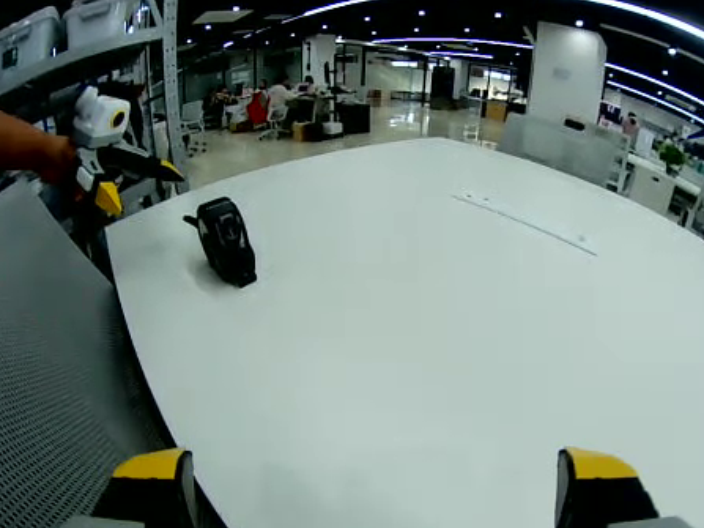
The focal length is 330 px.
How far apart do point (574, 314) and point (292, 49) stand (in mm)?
7058

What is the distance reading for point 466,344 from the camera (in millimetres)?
285

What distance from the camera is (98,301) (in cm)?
33.0

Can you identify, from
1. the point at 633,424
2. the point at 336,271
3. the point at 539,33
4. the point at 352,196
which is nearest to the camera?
the point at 633,424

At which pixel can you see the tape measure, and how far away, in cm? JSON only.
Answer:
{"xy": [227, 241], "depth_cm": 35.6}

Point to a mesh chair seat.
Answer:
(10,415)

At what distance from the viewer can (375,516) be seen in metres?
0.159

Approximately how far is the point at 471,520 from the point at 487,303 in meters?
0.232

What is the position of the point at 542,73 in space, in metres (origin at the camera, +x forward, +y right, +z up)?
(3.938, 2.844, 3.072)

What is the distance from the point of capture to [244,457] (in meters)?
0.194

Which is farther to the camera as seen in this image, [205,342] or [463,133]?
[463,133]

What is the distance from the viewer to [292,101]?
4600 mm

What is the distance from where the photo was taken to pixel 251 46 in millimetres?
5408

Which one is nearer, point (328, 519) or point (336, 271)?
point (328, 519)

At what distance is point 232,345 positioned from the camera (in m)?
0.287

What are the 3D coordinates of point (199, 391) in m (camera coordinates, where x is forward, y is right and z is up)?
(0.242, -0.129, -0.102)

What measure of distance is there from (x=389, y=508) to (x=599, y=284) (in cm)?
40.0

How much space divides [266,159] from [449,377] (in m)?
3.859

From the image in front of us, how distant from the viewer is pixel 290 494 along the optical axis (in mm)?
173
